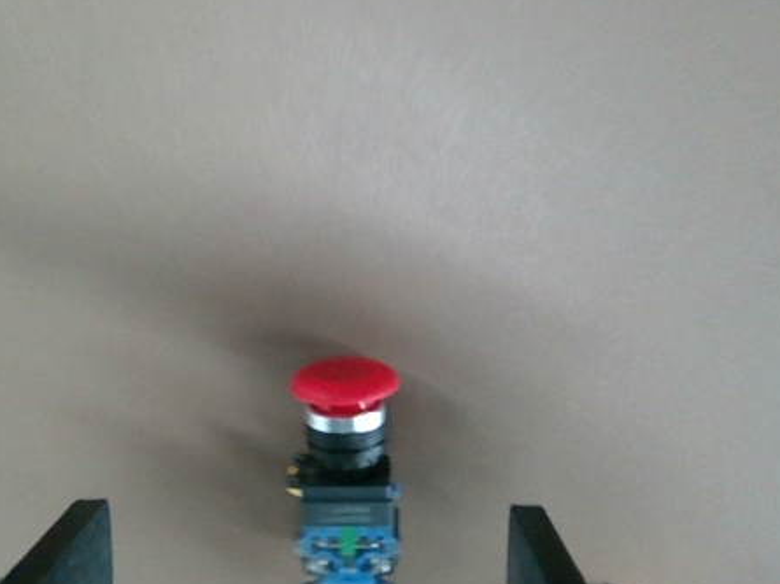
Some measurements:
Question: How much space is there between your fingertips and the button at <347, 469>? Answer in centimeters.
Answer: 7.7 cm

